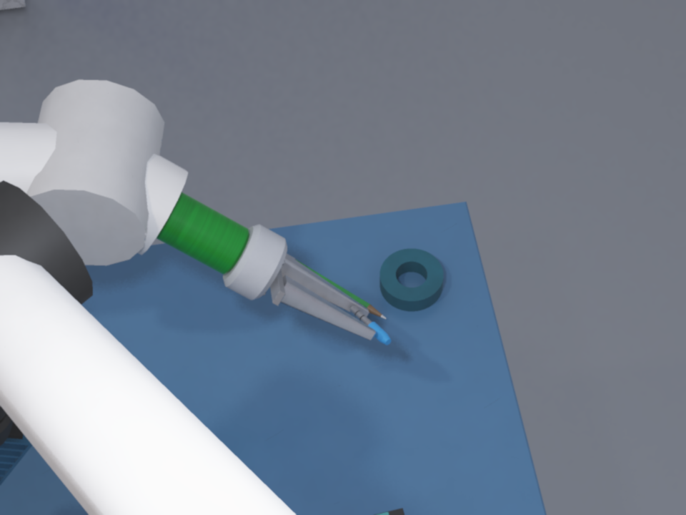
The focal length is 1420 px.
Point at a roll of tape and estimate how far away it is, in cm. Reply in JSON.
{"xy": [406, 294], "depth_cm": 142.8}
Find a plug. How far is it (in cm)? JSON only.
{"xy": [373, 325], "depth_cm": 128.3}
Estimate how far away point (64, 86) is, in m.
1.217
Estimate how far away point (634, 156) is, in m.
2.693
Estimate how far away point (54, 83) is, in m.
2.833
